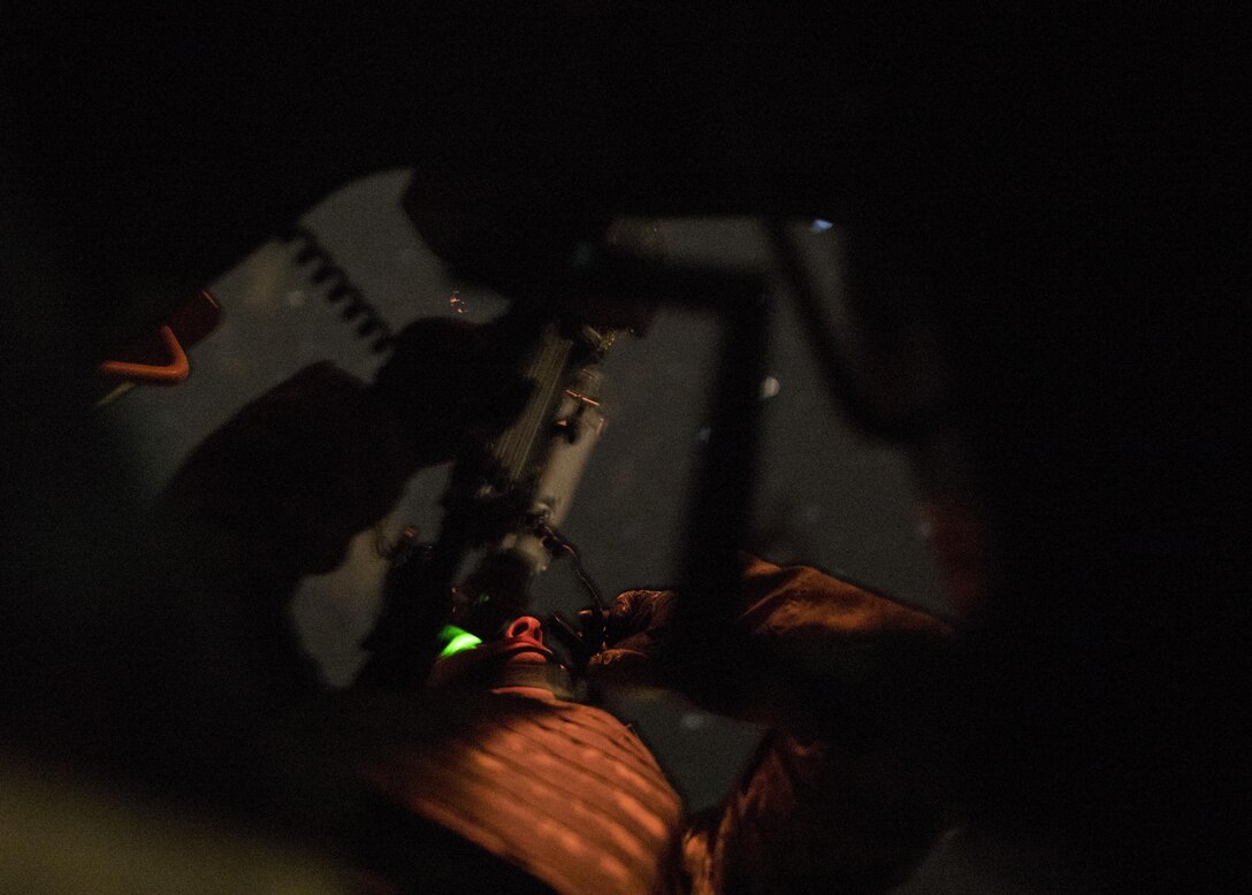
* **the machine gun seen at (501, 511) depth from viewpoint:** 88.0 cm.
